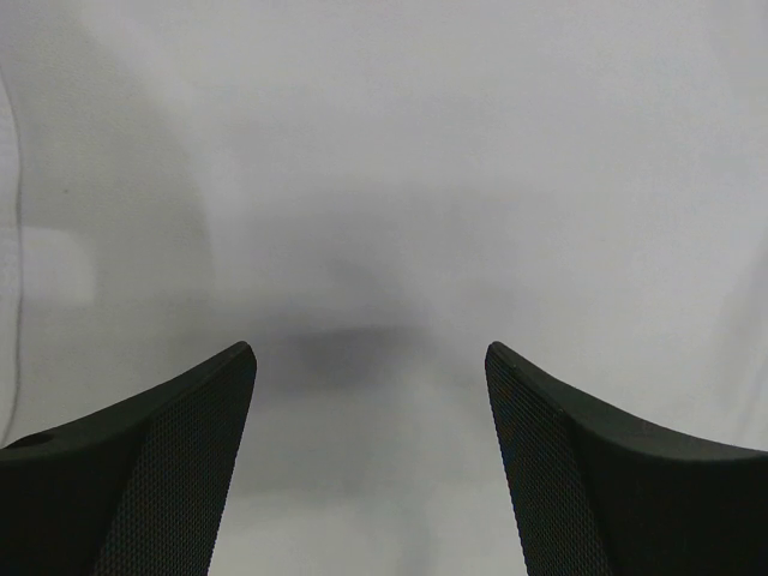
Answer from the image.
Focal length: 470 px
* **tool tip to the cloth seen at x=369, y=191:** 0.063 metres
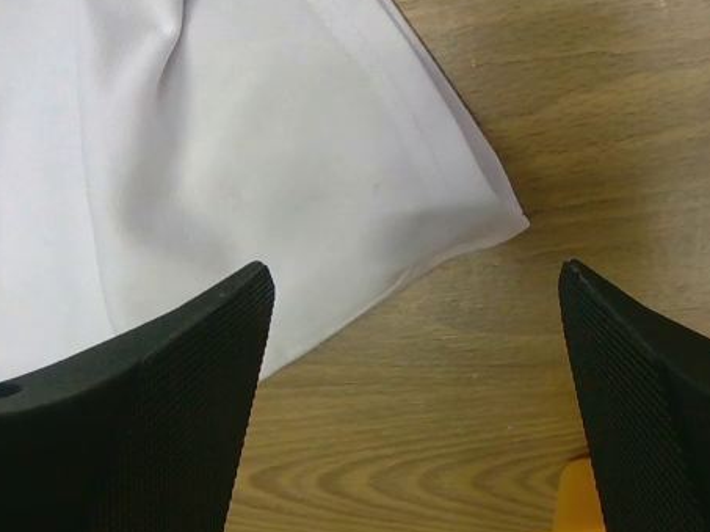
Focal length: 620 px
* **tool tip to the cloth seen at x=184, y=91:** 0.113 metres
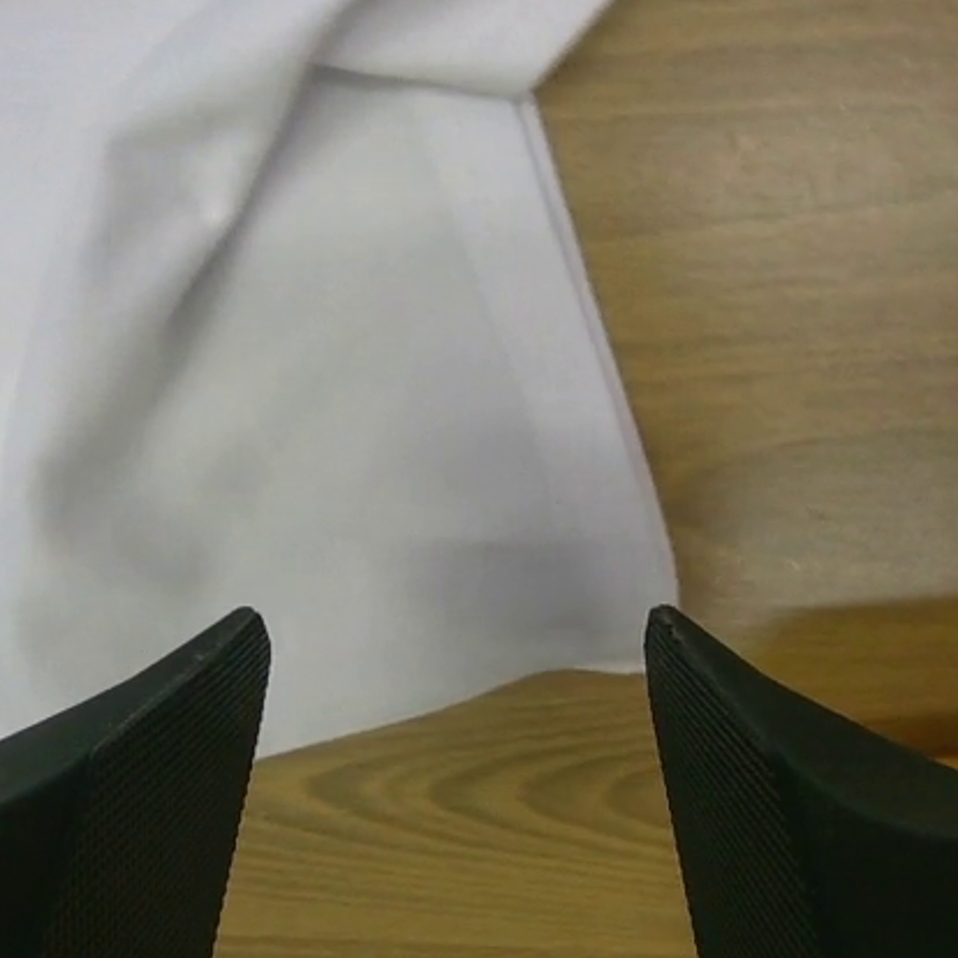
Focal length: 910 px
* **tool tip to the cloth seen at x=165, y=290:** 0.098 metres
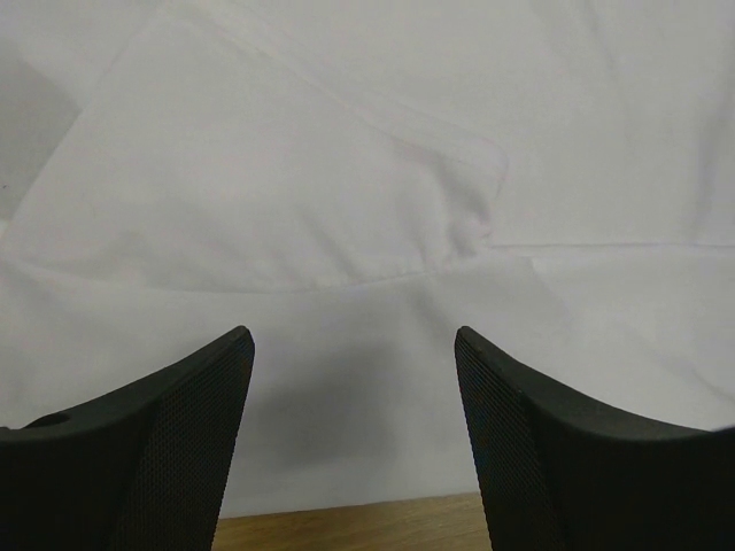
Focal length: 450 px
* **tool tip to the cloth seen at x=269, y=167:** 0.091 metres
